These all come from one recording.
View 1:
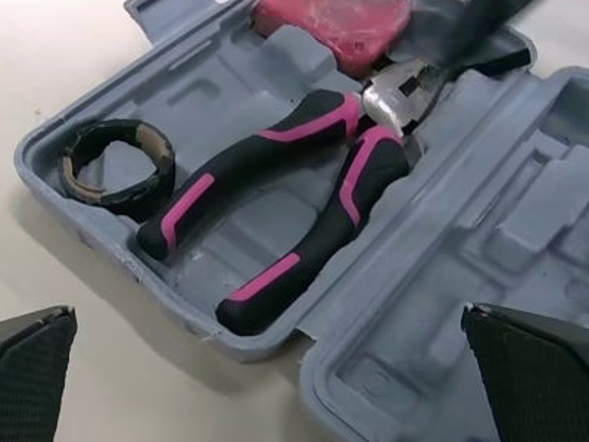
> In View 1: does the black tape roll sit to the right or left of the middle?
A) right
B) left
B
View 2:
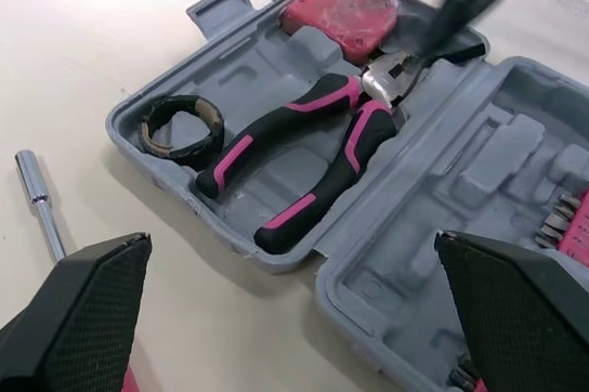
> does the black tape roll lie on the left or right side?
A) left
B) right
A
